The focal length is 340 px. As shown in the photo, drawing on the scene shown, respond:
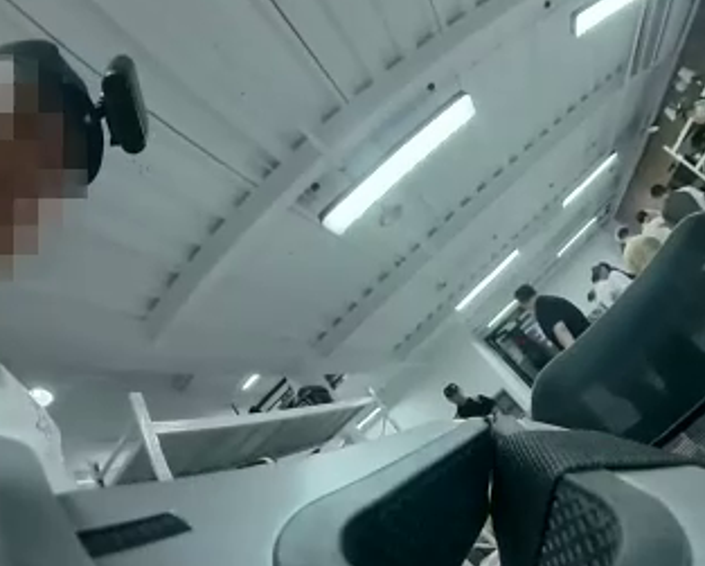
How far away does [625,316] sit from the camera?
312mm

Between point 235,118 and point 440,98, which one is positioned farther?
point 440,98

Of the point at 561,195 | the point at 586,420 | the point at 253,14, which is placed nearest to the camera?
the point at 586,420

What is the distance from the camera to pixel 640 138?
3.07 m

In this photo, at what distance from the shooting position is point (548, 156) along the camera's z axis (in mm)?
3100

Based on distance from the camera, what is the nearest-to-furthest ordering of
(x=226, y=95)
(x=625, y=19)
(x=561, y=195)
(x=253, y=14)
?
1. (x=253, y=14)
2. (x=226, y=95)
3. (x=625, y=19)
4. (x=561, y=195)

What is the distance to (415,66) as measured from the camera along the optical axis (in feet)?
5.83

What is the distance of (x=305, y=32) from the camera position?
4.986 feet

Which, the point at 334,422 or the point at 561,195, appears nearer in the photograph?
the point at 334,422

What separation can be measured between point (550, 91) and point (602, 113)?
944mm

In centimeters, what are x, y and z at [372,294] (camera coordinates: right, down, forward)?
(21.3, 12.3, 379.8)

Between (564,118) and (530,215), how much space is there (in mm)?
1286

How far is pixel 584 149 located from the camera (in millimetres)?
3202

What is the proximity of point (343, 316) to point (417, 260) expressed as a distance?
3.406ft

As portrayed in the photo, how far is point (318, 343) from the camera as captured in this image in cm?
399.1

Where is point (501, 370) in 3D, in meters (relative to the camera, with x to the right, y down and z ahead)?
(1.803, 1.161, 3.996)

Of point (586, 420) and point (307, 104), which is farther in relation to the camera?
point (307, 104)

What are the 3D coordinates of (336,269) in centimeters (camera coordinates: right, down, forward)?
(-14.4, -12.0, 320.0)

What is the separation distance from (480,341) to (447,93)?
3069mm

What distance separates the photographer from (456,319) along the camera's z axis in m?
4.30

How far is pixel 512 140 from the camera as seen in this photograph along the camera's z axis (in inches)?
117.23

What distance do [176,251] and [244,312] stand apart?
911mm

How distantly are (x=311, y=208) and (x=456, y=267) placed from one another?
2104 millimetres
